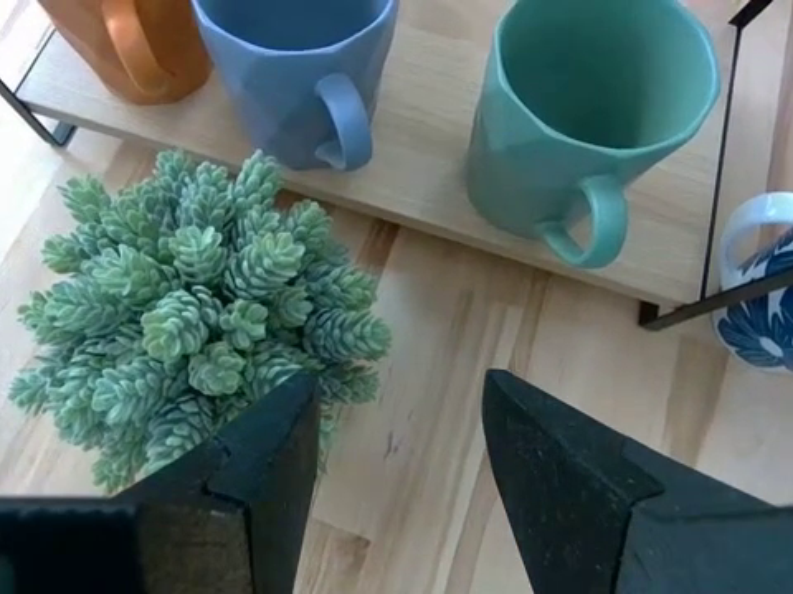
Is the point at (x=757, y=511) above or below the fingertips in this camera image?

The point at (x=757, y=511) appears below the fingertips in the camera image.

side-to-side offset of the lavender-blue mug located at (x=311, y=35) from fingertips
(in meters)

Estimate: 0.038 meters left.

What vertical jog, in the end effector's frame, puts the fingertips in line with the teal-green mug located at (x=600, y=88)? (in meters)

It's 0.065 meters up in the gripper's frame.

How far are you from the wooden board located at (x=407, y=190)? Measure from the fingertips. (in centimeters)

About 20.3 centimeters straight-line.

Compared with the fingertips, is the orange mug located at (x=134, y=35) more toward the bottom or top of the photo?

The orange mug located at (x=134, y=35) is nearer the top of the photo than the fingertips.

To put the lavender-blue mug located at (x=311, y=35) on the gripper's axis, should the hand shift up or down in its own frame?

Move up.

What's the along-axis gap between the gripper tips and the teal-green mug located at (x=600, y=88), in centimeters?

18.4 centimeters ahead.

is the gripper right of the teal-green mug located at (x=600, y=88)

no

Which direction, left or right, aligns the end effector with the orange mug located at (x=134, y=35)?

Left.

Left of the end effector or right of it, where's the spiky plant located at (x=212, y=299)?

Left.

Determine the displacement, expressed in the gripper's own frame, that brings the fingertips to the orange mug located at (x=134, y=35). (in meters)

Go 0.107 meters left, 0.085 meters up and 0.154 meters forward.

